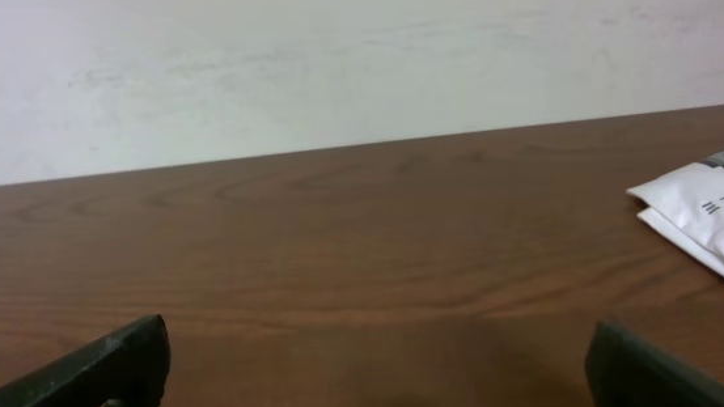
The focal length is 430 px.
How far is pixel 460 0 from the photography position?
50.3cm

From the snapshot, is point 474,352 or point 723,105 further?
point 723,105

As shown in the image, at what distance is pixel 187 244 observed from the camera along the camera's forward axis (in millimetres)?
464

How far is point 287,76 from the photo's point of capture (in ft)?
1.877

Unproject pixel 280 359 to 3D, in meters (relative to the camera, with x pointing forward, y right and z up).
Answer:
(0.313, -0.059, -0.113)

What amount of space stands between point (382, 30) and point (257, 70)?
17.6 centimetres

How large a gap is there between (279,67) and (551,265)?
41.6 centimetres

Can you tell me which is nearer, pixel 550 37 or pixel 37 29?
pixel 550 37

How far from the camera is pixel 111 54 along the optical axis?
1.917ft

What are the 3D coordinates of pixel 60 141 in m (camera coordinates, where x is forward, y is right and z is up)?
(0.665, -0.462, 0.095)

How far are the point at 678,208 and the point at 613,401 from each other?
1.177 ft

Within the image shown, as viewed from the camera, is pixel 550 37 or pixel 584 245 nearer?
pixel 584 245

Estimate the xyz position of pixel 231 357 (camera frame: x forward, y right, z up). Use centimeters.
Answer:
(32.2, -9.7, -11.5)

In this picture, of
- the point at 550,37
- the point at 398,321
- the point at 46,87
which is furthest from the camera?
the point at 46,87

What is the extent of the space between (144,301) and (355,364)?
0.215 m

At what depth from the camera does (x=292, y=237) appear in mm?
447

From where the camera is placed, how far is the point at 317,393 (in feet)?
0.933

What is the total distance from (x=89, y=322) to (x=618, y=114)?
0.654 m

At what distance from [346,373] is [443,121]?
15.38 inches

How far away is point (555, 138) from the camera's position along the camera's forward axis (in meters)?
0.554

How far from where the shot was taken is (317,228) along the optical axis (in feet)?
1.493

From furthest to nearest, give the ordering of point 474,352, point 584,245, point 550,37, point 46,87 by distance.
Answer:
point 46,87 → point 550,37 → point 584,245 → point 474,352

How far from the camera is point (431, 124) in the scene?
58.8 cm
